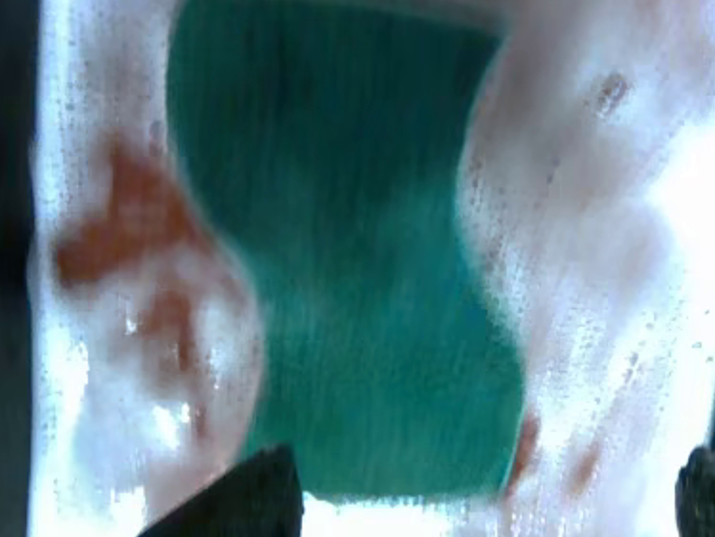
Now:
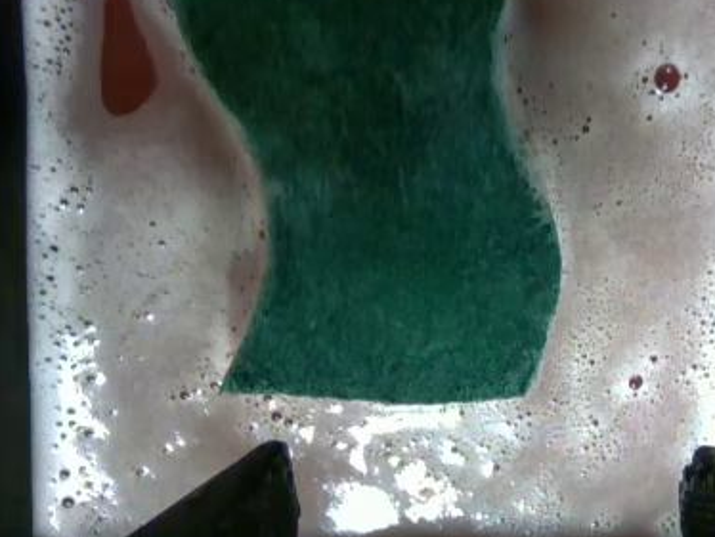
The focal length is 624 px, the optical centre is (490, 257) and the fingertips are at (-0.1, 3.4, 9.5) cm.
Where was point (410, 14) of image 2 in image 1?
[381, 156]
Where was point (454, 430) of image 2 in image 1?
[434, 531]
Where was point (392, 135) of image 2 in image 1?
[367, 264]
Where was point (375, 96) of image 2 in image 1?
[351, 229]
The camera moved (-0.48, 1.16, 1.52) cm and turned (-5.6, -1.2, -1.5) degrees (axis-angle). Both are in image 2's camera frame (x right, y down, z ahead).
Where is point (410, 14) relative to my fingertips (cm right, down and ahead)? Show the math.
Match in image 1: (381, 156)
Lens distortion: small
With the camera's turn undone = (381, 156) rotated by (5.6, 1.2, 1.5) degrees = (396, 90)
Parallax in y = 90 - 14 = 76 px
Pixels from centre = 90 - 257 = -167 px
Depth = (focal length · move down - pixels from centre · move ahead) / parallax = (624 · 1.16 - (-167) · 1.52) / 76 = (723.84 - (-253.84)) / 76 = 977.68 / 76 = 12.9 cm
Right of the camera = (x - centre x) · depth / focal length = (410 - 490) · 12.9 / 624 = -1.7 cm
Down from the camera = (y - centre y) · depth / focal length = (14 - 257) · 12.9 / 624 = -5.0 cm
From the fingertips = (right, down, depth) - fingertips = (-1.7, -5.0, 12.9) - (-0.1, 3.4, 9.5) = (-1.6, -8.4, 3.4) cm
Between the fingers? no
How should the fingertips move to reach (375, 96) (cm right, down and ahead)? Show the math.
Match in image 1: (351, 229)
Lens distortion: small
With the camera's turn undone = (351, 229) rotated by (5.6, 1.2, 1.5) degrees = (365, 164)
Parallax in y = 164 - 96 = 68 px
Pixels from centre = 164 - 257 = -93 px
Depth = (focal length · move down - pixels from centre · move ahead) / parallax = (624 · 1.16 - (-93) · 1.52) / 68 = (723.84 - (-141.36)) / 68 = 865.2 / 68 = 12.7 cm
Right of the camera = (x - centre x) · depth / focal length = (375 - 490) · 12.7 / 624 = -2.3 cm
Down from the camera = (y - centre y) · depth / focal length = (96 - 257) · 12.7 / 624 = -3.3 cm
From the fingertips = (right, down, depth) - fingertips = (-2.3, -3.3, 12.7) - (-0.1, 3.4, 9.5) = (-2.2, -6.7, 3.2) cm
Between the fingers? no
